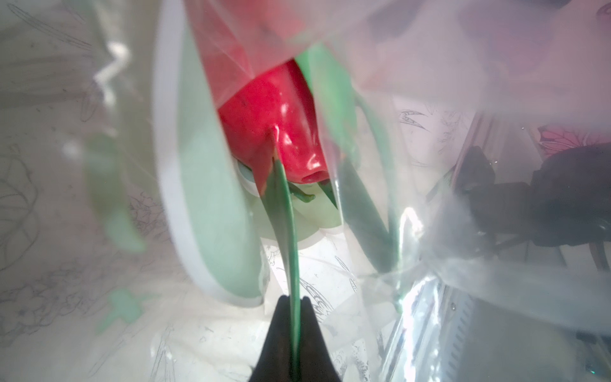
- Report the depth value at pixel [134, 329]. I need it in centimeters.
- 14.0 centimetres
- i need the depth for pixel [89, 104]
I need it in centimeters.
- 14.1 centimetres
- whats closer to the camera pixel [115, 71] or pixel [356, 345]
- pixel [115, 71]
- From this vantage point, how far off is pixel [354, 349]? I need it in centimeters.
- 21.6 centimetres
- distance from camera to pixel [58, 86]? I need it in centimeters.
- 13.5 centimetres
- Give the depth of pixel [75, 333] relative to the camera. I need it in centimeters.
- 12.7 centimetres
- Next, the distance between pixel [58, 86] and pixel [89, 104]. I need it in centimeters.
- 1.8 centimetres
